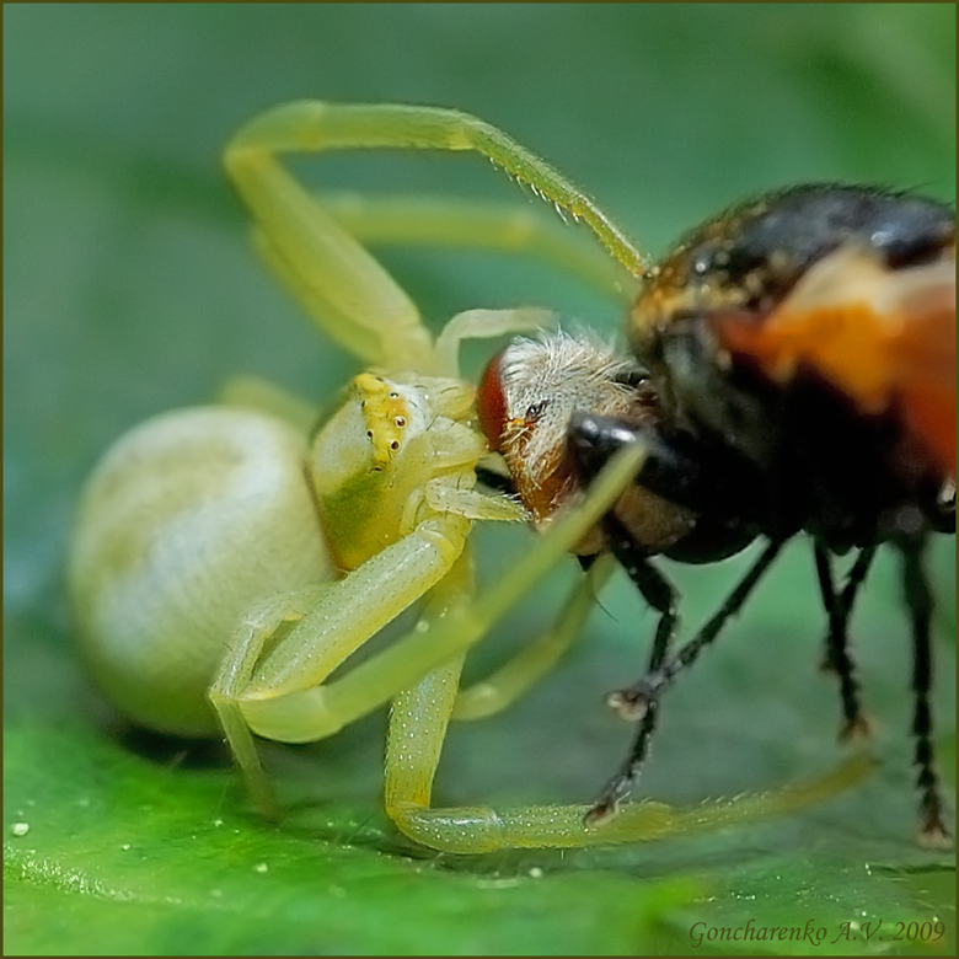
(1) If I'm looking through this camera, how far away is the spot at (917, 310)?
Solution: 2.8 cm
(2) Is the separation between the spot at (314, 462) and the camera under 2 cm? (Y/N)
Solution: N
(3) Tell me how far into the scene the pale yellow crab spider seen at (352, 507) sits, measured from the camera.
Solution: 3.6 cm
(4) Depth estimate for the spot at (28, 744), please.
Solution: 3.7 cm
(5) Please report the distance between the lens and the spot at (936, 253).
Solution: 2.9 cm
(6) Judging from the image, how far is the pale yellow crab spider seen at (352, 507) from the spot at (28, 744)?
Solution: 0.7 cm
